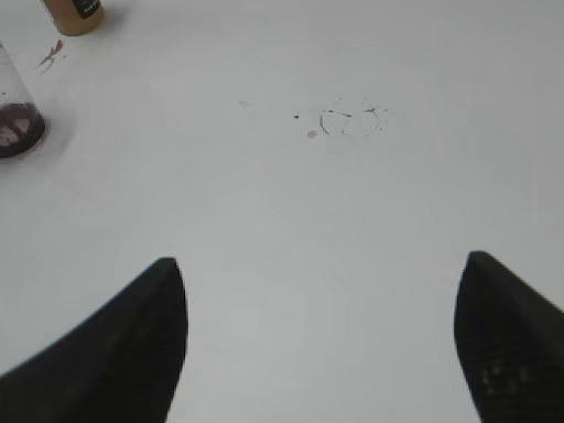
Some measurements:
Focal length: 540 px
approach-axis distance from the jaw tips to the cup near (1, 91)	31.1cm
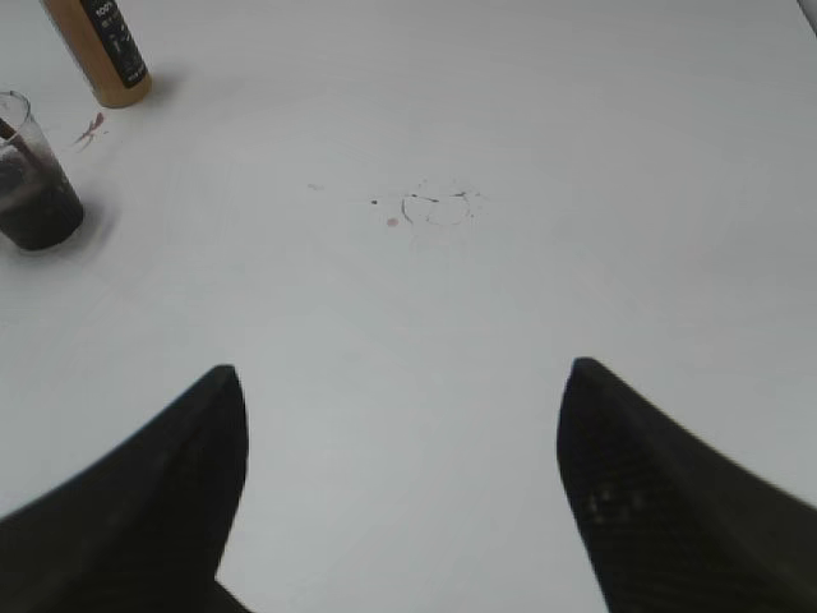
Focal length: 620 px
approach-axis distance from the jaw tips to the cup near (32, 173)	31.0cm
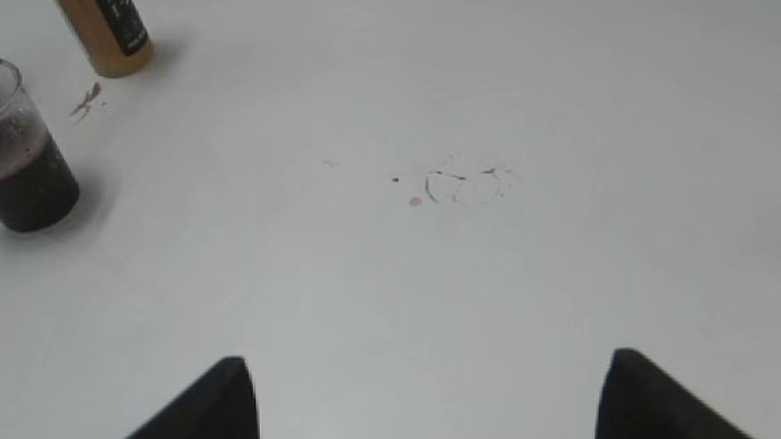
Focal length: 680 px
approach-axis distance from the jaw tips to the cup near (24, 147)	31.0cm
